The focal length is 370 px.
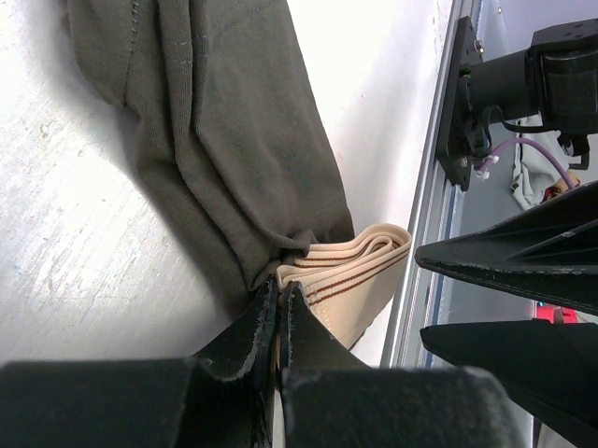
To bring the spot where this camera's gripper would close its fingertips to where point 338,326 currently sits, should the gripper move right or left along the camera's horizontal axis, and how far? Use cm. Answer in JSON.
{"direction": "right", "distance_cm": 2.2}

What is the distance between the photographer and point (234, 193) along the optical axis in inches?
4.99

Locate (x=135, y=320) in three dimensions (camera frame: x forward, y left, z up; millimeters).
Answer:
(117, 55, -30)

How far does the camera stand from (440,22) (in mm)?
367

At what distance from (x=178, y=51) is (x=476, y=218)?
1.270 ft

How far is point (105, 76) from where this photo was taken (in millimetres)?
99

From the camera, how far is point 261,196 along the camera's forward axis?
0.14m

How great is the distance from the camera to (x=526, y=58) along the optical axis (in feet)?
1.04

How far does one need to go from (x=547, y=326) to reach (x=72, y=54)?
0.20 metres

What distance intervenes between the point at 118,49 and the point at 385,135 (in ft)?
0.65

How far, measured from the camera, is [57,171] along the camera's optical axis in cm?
10.2

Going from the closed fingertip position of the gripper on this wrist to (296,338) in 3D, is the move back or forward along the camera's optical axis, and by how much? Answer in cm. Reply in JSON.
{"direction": "back", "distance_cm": 6.0}

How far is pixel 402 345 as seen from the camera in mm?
260

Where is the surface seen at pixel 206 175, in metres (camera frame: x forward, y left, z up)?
(0.122, 0.033, 0.018)

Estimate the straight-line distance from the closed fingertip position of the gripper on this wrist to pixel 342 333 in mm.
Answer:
31

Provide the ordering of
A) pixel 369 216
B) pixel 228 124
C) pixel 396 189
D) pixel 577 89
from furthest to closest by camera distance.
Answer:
pixel 577 89
pixel 396 189
pixel 369 216
pixel 228 124

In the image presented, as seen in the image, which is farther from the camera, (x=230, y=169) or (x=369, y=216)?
(x=369, y=216)

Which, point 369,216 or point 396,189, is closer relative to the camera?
point 369,216

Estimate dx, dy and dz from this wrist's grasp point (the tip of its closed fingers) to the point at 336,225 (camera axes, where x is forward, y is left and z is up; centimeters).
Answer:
(3.2, -2.4, 2.5)

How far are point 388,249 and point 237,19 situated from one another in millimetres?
111

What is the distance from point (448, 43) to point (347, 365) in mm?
401

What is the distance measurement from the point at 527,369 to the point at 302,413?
14.7 cm

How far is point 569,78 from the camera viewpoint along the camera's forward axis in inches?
11.62

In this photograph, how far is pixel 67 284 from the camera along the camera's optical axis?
0.10m

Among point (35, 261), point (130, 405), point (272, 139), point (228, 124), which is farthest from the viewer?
point (272, 139)

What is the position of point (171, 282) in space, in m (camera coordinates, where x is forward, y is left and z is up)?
(0.127, 0.047, -0.019)

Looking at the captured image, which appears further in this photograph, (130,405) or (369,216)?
(369,216)
